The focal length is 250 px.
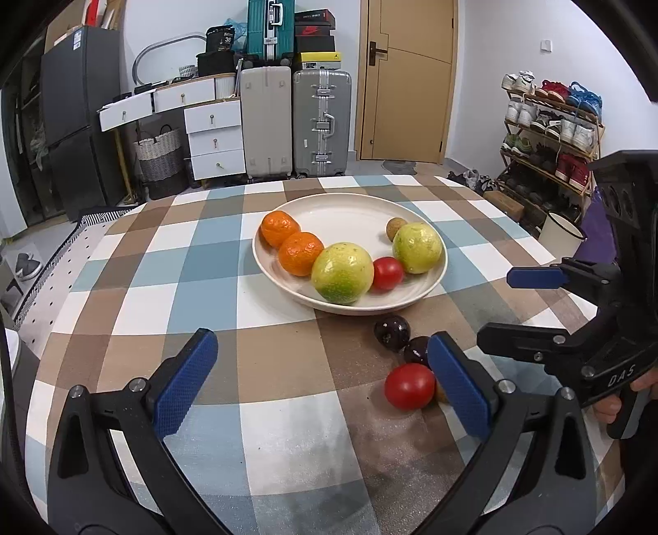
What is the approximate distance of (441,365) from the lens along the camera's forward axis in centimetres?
9.2

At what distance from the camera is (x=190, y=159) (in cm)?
169.5

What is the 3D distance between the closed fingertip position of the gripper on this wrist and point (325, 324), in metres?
0.111

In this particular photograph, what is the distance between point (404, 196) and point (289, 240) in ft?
1.005

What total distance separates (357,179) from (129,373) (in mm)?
523

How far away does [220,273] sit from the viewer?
11.37 inches

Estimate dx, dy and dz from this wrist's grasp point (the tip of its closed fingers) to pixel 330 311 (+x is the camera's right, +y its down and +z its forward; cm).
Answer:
(0.8, 1.2, 9.2)

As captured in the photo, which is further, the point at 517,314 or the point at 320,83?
the point at 320,83

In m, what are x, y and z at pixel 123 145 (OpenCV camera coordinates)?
(-1.737, -0.984, 1.533)

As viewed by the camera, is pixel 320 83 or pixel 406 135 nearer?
pixel 320 83

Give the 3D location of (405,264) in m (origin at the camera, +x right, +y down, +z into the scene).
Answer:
(0.091, 0.006, 0.265)

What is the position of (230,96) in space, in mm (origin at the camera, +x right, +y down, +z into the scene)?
(-608, -1069, 1348)

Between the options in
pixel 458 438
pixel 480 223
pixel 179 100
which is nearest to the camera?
pixel 458 438

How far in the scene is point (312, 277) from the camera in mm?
233

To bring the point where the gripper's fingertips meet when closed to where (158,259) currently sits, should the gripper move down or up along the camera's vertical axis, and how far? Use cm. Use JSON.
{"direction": "up", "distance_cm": 3.3}

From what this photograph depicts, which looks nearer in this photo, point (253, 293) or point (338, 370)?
point (338, 370)

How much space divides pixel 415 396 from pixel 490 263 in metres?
0.265

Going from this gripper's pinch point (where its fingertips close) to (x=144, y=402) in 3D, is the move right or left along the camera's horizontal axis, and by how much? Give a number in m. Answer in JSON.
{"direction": "left", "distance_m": 0.058}

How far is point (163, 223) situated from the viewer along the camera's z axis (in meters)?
0.384

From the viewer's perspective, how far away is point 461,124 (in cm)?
211.4

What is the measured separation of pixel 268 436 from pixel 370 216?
1.050 ft

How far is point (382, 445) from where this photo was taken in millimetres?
145

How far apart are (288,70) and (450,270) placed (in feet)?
5.251

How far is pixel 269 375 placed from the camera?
0.192 meters

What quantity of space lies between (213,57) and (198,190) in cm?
103.1

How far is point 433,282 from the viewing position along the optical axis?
9.57 inches

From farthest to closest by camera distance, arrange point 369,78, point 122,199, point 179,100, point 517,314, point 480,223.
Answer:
point 369,78, point 122,199, point 179,100, point 480,223, point 517,314
